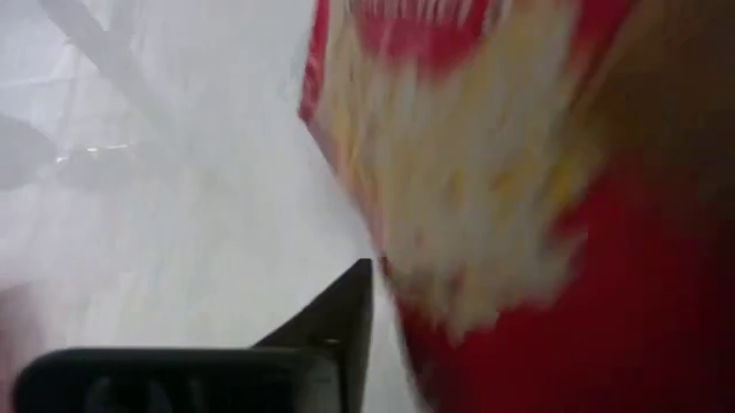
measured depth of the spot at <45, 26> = 230 millimetres
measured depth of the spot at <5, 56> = 221 millimetres
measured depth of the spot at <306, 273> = 151 millimetres
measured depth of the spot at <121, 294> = 152 millimetres
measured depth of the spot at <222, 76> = 201 millimetres
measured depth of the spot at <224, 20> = 220 millimetres
